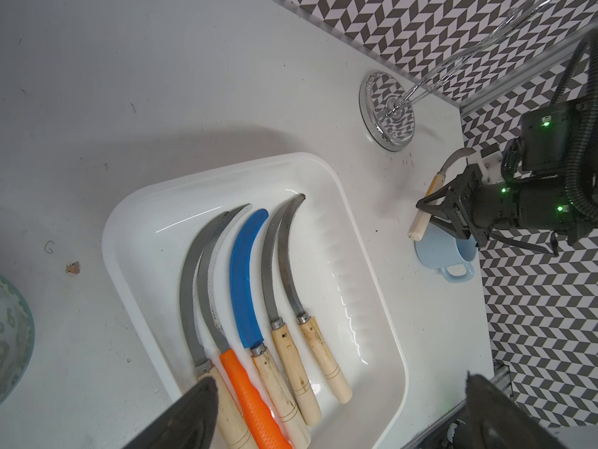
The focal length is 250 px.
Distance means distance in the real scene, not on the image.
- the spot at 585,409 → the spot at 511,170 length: 65.1 cm
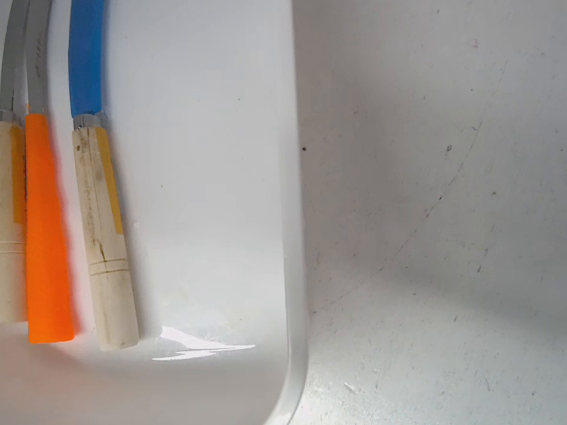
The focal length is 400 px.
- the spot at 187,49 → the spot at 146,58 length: 2.7 cm
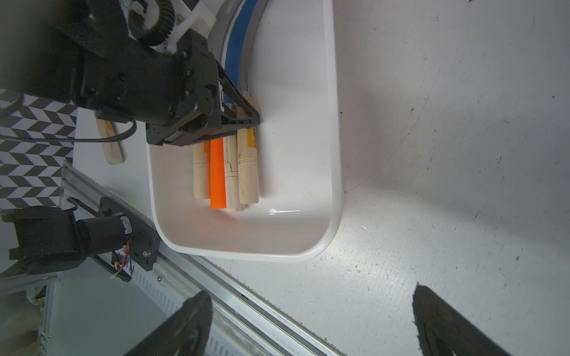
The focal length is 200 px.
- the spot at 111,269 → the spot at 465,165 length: 58.9 cm
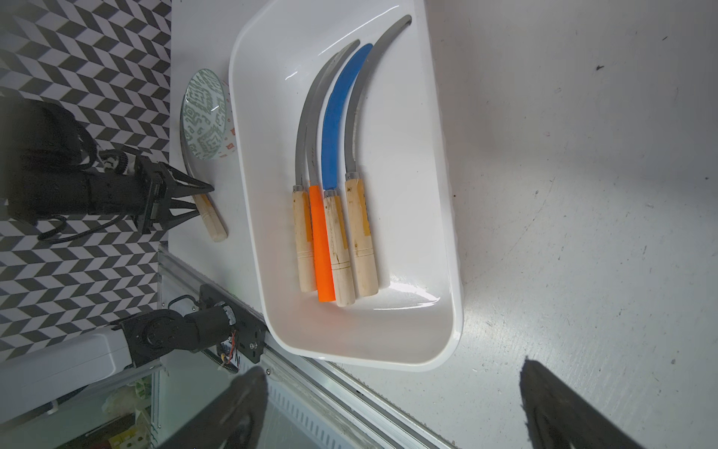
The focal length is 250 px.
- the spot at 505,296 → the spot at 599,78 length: 17.5 cm
